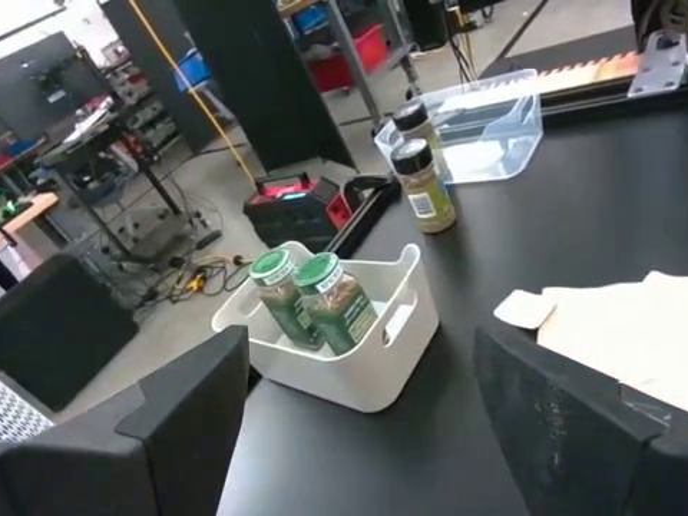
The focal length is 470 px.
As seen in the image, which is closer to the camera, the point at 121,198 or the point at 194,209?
the point at 194,209

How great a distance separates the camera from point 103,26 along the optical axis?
15.368 feet

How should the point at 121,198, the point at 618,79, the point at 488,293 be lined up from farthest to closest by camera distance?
the point at 121,198, the point at 618,79, the point at 488,293

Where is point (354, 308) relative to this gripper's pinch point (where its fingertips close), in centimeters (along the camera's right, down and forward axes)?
(0.4, 2.5, 30.4)

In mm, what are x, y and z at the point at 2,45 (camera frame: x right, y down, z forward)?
(-3020, -1881, 3921)

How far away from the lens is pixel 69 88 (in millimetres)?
2783

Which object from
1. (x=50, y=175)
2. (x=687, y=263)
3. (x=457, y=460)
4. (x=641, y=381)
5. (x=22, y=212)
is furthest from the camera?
(x=50, y=175)

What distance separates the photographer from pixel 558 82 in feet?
2.330

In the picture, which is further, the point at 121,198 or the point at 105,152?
the point at 121,198

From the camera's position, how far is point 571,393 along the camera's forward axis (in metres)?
0.072

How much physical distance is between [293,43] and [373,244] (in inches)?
91.25

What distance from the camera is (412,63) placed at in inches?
134.29

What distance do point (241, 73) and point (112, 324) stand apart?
5.832ft

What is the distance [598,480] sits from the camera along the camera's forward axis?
0.066 meters

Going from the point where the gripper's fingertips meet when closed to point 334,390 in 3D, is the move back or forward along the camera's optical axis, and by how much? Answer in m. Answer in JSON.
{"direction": "forward", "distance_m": 0.284}

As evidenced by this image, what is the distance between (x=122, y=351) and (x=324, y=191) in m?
1.486

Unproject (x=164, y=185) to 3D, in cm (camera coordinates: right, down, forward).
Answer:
(-145.1, -58.2, 366.5)

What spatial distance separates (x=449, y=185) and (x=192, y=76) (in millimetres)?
3490

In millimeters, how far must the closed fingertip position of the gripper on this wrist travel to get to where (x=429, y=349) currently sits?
329

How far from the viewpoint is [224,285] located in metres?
2.577

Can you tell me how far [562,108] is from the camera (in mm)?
629

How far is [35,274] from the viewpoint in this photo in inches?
90.22

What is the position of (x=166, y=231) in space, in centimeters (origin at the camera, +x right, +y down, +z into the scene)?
(-135.2, -20.2, 346.8)

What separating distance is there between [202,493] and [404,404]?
0.331 m

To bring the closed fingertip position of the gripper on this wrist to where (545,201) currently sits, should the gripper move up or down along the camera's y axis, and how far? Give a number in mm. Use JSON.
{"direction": "up", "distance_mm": 82}

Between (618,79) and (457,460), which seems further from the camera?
(618,79)

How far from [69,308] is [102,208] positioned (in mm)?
1728
